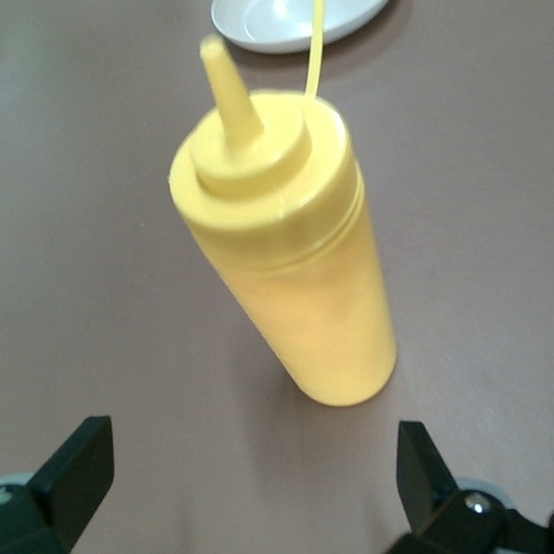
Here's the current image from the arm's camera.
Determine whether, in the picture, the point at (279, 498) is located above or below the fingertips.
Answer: below
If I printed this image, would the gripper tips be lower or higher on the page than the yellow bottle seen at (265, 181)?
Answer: lower
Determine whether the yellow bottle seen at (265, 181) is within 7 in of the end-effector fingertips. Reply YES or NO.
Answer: YES
